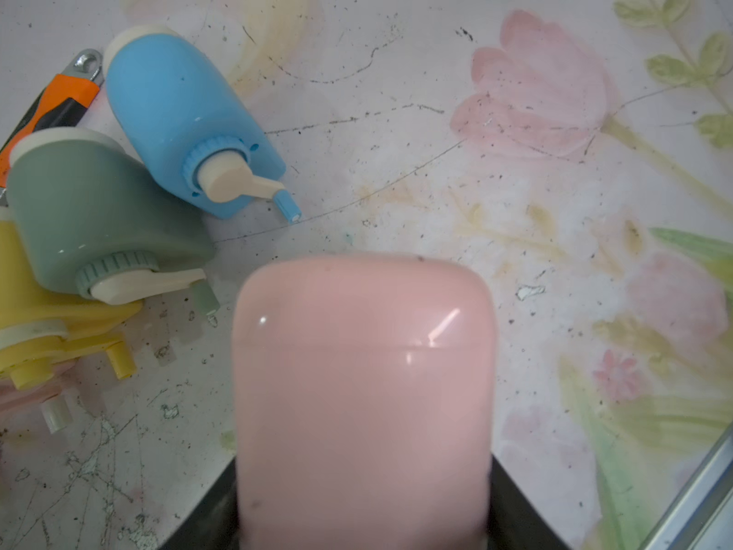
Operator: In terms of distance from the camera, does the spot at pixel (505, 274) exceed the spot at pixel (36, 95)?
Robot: no
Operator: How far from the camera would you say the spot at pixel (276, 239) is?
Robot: 8.5 in
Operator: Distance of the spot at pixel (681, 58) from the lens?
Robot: 8.2 in
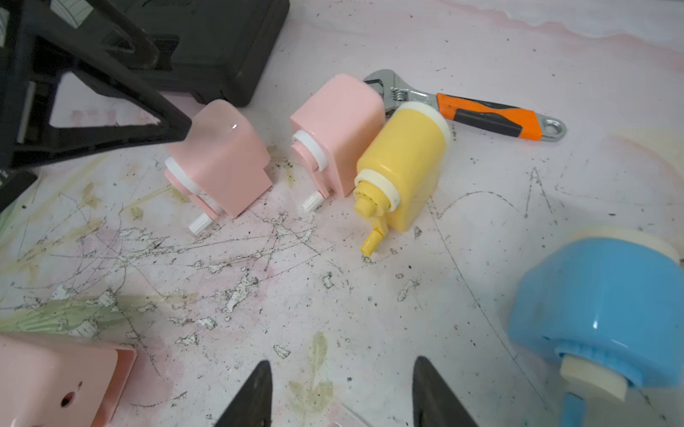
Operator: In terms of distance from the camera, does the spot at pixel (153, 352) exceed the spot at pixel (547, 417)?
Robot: yes
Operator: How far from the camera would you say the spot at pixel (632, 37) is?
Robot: 12.4 in
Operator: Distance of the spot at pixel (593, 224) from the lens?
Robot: 9.5 in
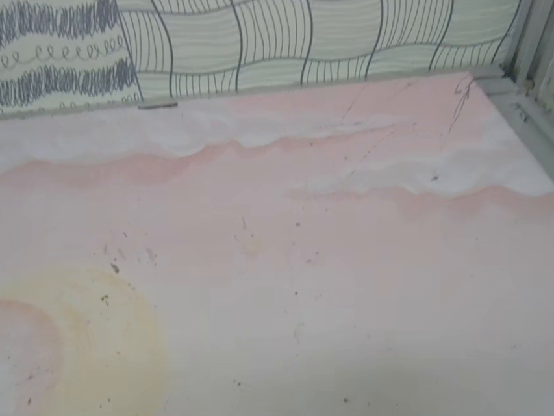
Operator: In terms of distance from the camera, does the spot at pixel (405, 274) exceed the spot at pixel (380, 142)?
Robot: no
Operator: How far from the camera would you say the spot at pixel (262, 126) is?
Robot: 15.2 in
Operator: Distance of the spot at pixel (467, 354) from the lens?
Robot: 9.1 in
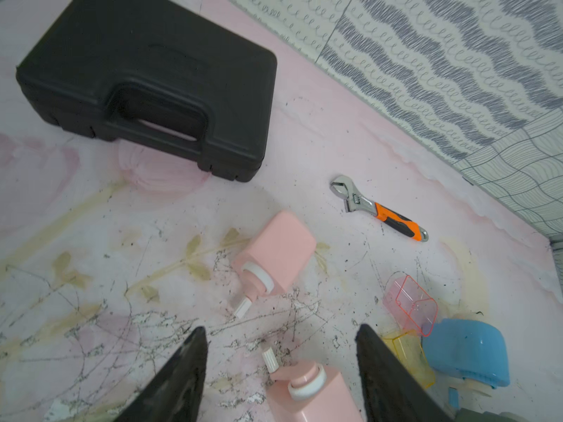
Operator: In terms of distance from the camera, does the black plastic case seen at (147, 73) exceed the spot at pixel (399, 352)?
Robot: no
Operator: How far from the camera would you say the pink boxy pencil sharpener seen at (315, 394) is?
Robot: 7.7 in
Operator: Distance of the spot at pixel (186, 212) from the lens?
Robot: 11.0 in
